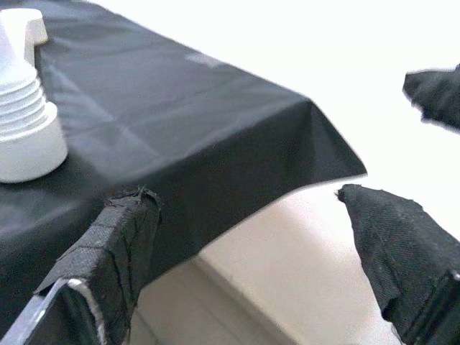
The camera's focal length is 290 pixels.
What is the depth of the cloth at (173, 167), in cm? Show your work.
True size: about 30.4 cm
Opposite edges: (60, 167), (363, 167)
Size in the image = 363 - 60 = 303 px
Distance from the camera = focal length * true size / size in the image = 290 * 30.4 / 303 = 29.1 cm
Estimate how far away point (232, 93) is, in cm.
33.4
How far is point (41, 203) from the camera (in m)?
0.195
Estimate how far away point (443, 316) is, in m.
0.063
